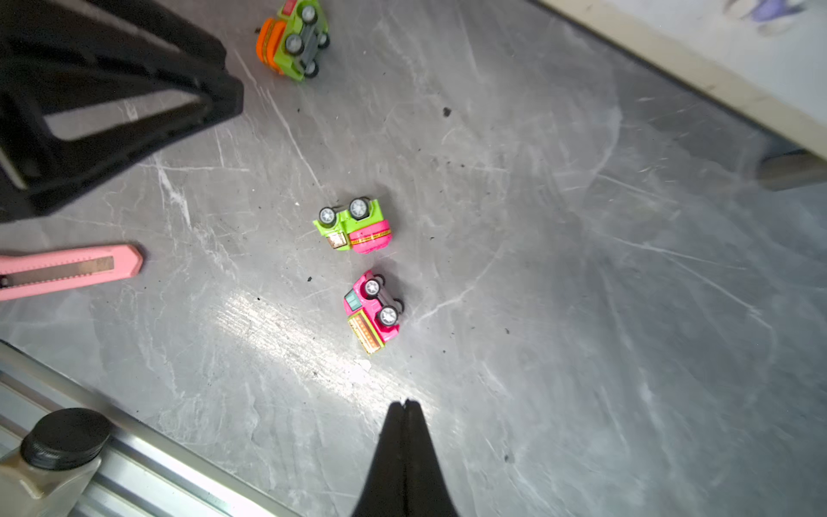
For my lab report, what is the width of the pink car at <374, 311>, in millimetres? From the image, the width of the pink car at <374, 311> is estimated at 33 millimeters.
